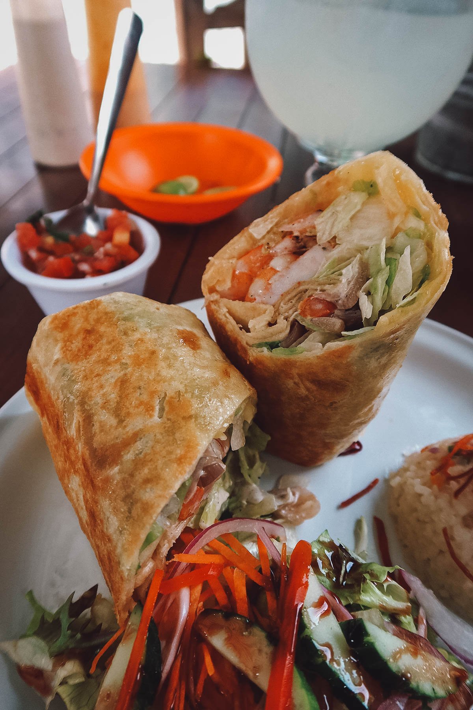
Q: Could you tell me the width of the toasted flour tortilla located at (127, 415), in m?
A: ~0.067 m
Q: From the camera, how far is the sliced cucumber located at (401, 661), in m?
A: ~0.156 m
Q: From end to end, how long is the orange plastic bowl located at (180, 158), in m?
A: ~0.124 m
Q: Compute the depth of the metal spoon located at (105, 120) in camera coordinates. (in m)
A: ~0.282 m
